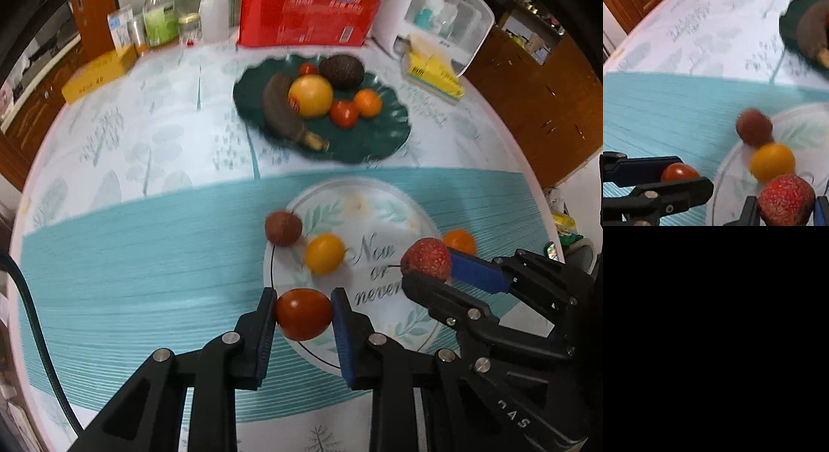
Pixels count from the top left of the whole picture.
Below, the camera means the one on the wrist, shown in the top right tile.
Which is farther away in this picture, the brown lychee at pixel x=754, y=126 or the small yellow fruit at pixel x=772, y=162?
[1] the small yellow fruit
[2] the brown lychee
2

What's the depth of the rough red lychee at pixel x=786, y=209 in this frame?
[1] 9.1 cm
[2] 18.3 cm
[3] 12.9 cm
1

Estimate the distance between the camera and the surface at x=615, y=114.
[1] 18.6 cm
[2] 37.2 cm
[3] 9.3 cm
2

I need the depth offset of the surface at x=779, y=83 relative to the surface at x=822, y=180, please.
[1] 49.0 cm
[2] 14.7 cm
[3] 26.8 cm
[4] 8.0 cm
4

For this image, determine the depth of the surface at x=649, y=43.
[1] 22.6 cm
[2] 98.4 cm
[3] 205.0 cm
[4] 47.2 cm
4

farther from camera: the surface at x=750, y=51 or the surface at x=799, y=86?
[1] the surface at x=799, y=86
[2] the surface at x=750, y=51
2

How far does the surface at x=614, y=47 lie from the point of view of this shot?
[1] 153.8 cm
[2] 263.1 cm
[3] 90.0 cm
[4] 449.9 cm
1

